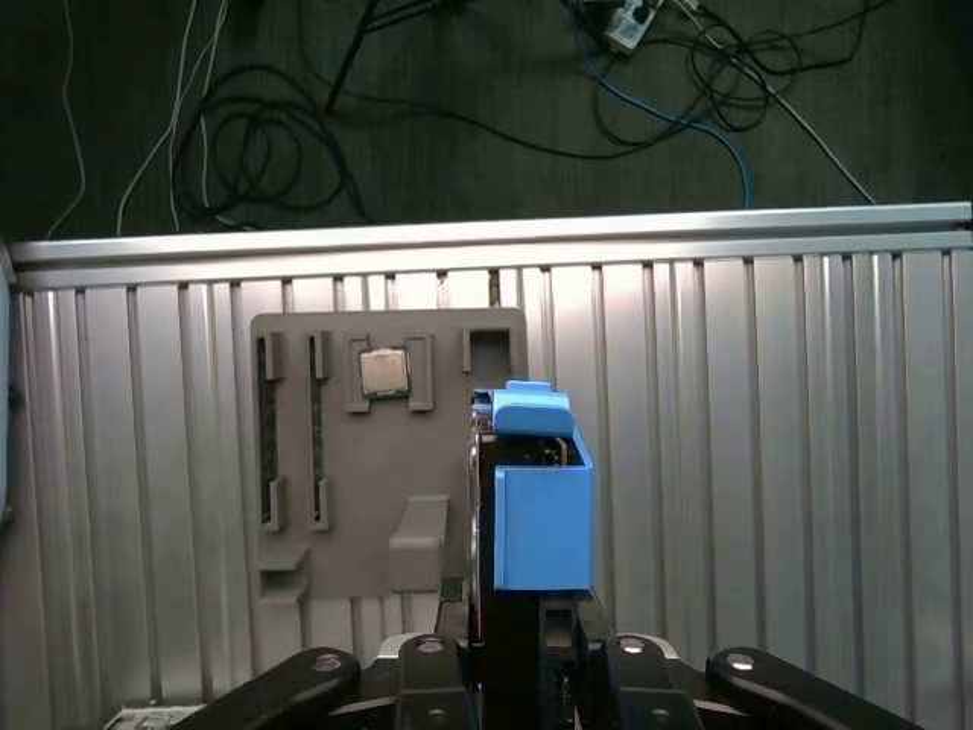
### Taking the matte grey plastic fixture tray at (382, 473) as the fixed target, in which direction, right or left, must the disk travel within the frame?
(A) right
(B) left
B

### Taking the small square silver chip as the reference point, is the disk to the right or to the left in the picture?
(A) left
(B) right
B

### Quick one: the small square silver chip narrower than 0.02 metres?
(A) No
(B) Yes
A

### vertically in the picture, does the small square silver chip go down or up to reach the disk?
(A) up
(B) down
B

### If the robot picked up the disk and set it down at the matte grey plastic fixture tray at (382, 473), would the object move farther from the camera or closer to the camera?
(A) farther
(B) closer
A

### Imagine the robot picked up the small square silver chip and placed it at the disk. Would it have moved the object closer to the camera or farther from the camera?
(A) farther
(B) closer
B

